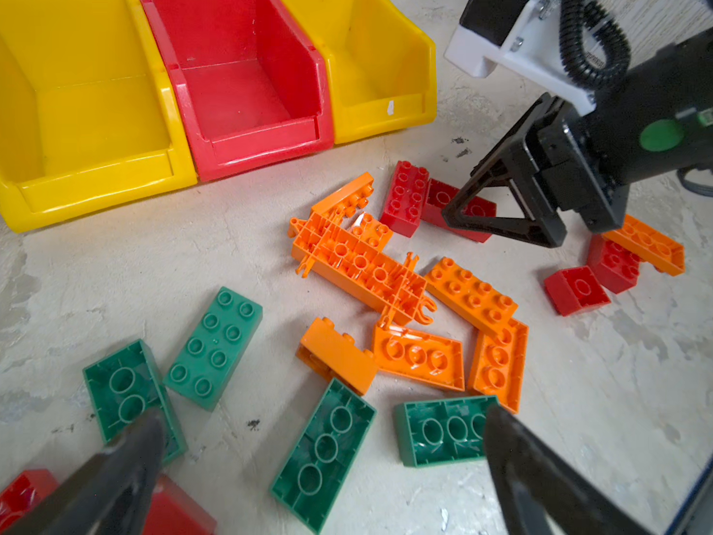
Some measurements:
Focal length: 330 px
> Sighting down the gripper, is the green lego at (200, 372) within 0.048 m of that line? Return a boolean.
false
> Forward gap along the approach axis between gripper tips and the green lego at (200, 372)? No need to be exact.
about 8 cm
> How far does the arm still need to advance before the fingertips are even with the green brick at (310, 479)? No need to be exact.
about 4 cm
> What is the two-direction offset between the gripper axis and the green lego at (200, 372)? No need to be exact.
left by 7 cm, down by 7 cm
